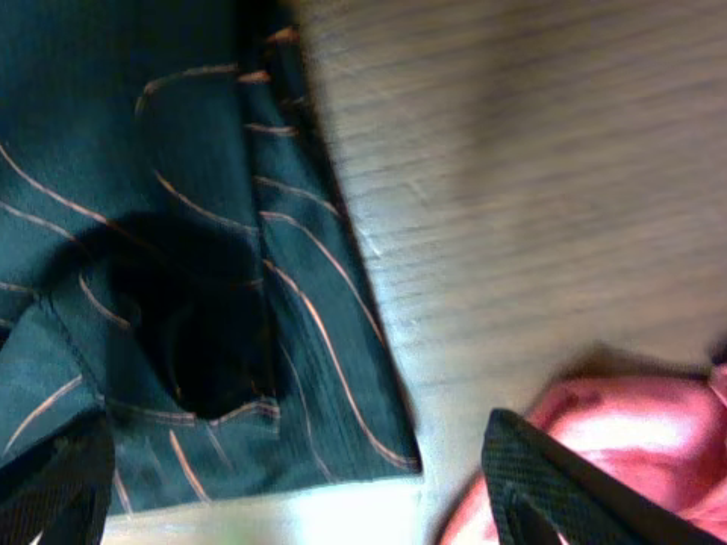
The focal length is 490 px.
Is there more horizontal room between the coral-red garment seen at column 682, row 436 and the left edge of the photo than between it and the right edge?
Yes.

Should the camera swing right or left to carry the black garment seen at column 85, row 256 away from the centre of the view?
Right.

